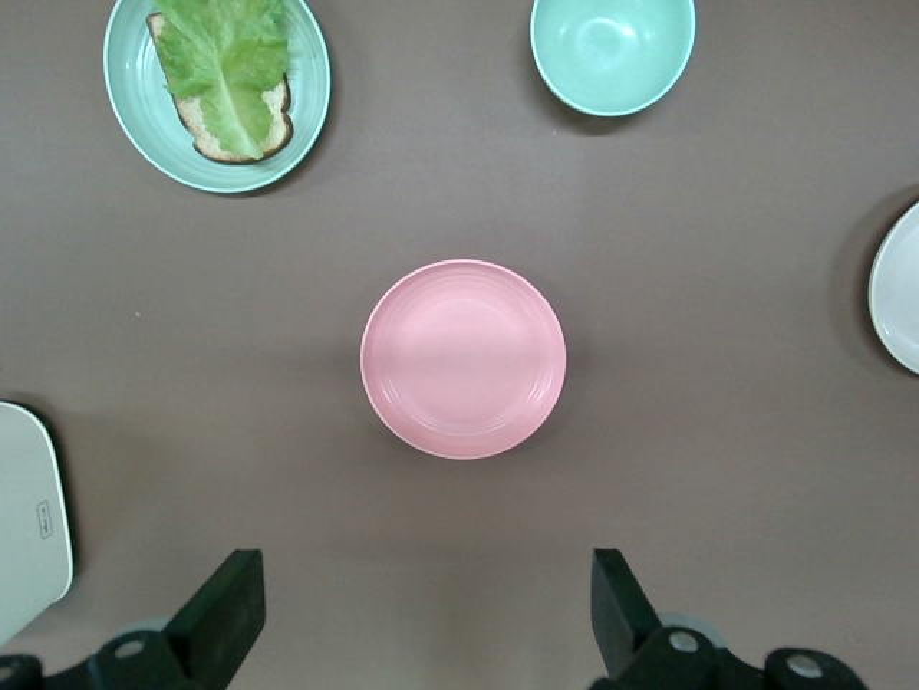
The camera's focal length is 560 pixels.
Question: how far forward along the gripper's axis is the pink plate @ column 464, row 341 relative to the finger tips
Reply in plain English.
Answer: Along the tool axis, the pink plate sits beyond the tool tip by 39.9 centimeters.

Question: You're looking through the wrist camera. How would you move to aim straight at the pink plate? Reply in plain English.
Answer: The gripper is lined up with the pink plate once it moves 1.0 centimeters right and 3.7 centimeters up.

